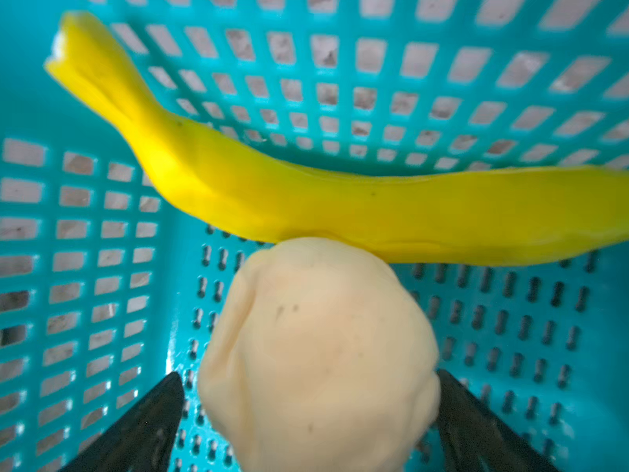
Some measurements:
Depth comparison between the surface at <499, 91> and the surface at <291, 172>: which is farther? Answer in JSON.
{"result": "surface at <291, 172>"}
Depth comparison between the surface at <115, 248> and the surface at <449, 404>: which is farther? Answer in JSON.
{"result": "surface at <115, 248>"}
From where this photo was taken, how far away is the surface at <15, 178>? (Unit: inches) Answer in JSON.
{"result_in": 2.9}
